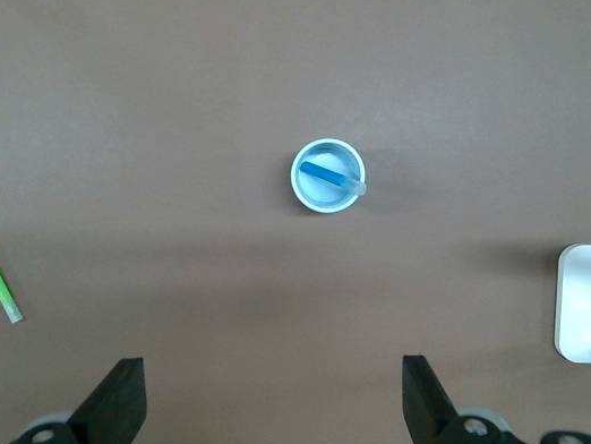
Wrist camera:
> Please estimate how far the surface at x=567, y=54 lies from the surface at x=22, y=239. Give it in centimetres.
83.1
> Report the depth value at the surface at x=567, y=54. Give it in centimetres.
57.9
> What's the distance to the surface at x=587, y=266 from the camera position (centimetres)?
59.5
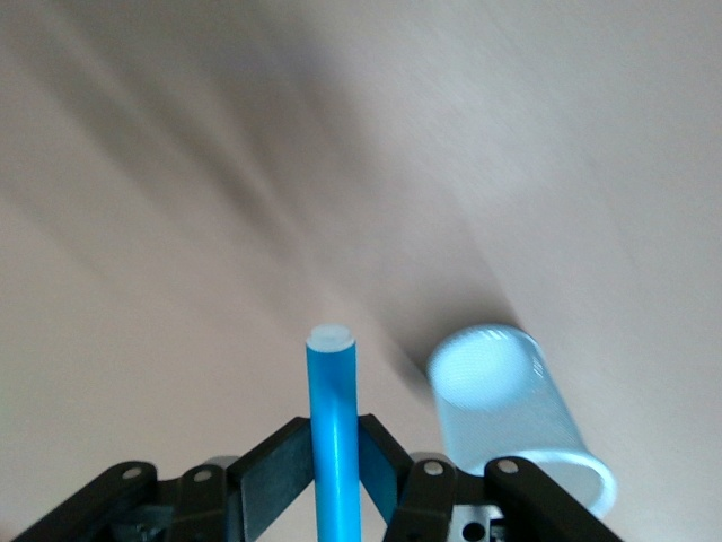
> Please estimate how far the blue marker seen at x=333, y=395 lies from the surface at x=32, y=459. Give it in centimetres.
38.6
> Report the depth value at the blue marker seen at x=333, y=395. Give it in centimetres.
13.2
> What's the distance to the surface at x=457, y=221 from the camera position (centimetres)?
24.9
